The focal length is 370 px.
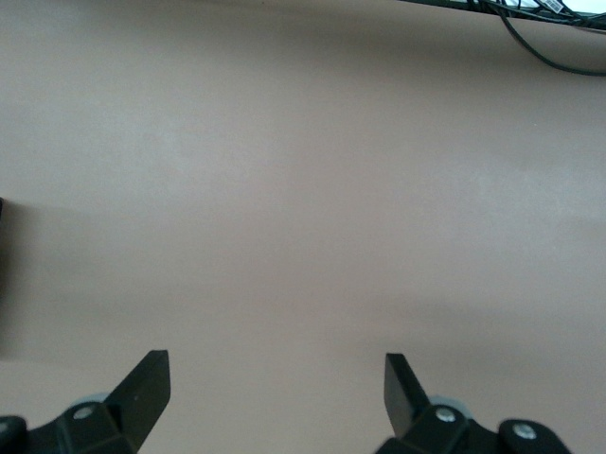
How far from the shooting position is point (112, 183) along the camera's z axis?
0.571m

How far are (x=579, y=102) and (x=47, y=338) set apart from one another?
0.912 meters

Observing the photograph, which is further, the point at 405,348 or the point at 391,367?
the point at 405,348

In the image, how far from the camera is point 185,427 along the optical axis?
58.4cm

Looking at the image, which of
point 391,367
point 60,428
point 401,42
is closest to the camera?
point 60,428

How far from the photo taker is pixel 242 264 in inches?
22.59

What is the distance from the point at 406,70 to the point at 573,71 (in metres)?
0.254

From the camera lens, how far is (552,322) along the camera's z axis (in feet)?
1.879

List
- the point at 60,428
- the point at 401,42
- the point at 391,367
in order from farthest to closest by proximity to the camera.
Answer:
the point at 401,42 > the point at 391,367 > the point at 60,428

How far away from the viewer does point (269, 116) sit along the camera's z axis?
565 millimetres

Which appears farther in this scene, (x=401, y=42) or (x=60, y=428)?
(x=401, y=42)

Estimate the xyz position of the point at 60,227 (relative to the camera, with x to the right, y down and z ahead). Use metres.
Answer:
(-0.388, -0.002, 0.574)

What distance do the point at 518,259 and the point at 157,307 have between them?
572mm

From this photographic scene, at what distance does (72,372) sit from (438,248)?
61.5 centimetres

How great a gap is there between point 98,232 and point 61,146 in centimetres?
14.7

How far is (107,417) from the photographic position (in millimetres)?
107

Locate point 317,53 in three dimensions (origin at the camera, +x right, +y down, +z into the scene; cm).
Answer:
(1.9, -26.9, 56.1)

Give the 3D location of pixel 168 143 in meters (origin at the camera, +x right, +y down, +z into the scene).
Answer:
(-0.214, -0.133, 0.568)

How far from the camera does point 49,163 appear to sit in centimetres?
57.1

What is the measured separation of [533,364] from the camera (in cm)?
57.5

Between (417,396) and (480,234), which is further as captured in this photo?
(480,234)

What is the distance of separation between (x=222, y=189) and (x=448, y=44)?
1.353 ft

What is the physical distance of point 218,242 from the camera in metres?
0.573
